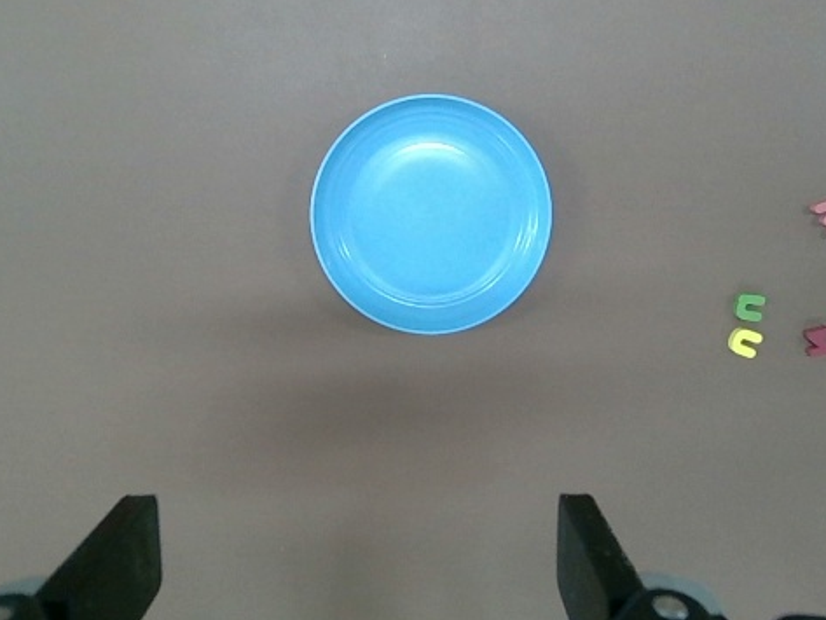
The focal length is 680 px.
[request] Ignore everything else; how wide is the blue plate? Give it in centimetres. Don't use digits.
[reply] twenty centimetres
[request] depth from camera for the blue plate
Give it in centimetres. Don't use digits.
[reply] fifty-seven centimetres
